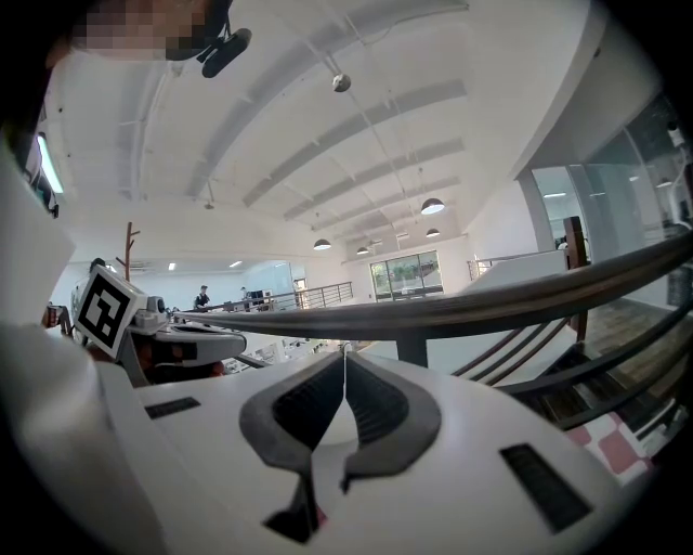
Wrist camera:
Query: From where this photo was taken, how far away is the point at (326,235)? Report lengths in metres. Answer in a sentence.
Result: I'd say 6.21 meters.
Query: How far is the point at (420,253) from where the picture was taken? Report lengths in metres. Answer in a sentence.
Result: The point at (420,253) sits about 5.40 meters away.
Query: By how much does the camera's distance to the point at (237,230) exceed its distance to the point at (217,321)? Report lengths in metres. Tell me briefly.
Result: Roughly 3.26 meters.
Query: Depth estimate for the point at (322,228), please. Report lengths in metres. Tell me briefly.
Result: Somewhere near 5.78 meters.
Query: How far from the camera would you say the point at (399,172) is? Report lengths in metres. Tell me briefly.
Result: Depth: 3.61 meters.
